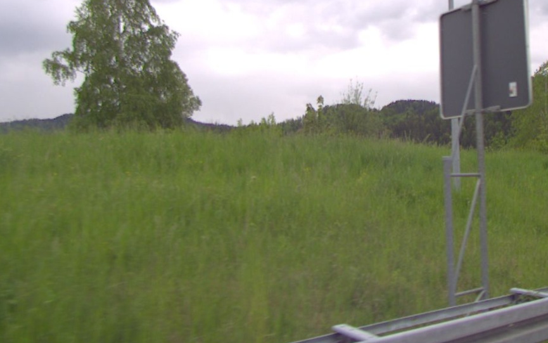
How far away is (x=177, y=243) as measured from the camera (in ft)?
19.9

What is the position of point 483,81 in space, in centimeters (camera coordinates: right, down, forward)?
(188, -78, 553)

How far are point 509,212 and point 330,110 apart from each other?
1977 centimetres

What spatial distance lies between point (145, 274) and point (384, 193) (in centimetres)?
584

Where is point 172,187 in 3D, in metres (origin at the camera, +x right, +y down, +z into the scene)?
(-1.30, 0.20, 8.31)

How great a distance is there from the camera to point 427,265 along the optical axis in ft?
21.8

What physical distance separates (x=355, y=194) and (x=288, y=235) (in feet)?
12.8

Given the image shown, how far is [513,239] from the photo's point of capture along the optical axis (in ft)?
28.9

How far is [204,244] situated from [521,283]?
3674 millimetres

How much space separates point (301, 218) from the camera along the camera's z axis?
314 inches

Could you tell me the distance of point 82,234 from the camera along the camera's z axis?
546cm

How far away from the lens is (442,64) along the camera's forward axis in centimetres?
598

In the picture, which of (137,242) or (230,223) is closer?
(137,242)

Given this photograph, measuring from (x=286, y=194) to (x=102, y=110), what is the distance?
25512mm

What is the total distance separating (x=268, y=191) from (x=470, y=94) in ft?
14.6

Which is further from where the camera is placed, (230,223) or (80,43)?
(80,43)

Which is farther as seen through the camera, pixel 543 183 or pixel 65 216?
pixel 543 183

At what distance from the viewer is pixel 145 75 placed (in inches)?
1282

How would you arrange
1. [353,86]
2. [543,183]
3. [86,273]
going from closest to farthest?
[86,273]
[543,183]
[353,86]

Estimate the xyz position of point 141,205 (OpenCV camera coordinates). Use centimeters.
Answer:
(-143, 35, 702)

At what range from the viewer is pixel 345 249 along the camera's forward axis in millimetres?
7077

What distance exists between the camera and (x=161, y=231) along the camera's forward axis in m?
6.57

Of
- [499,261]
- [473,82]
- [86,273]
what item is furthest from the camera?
[499,261]
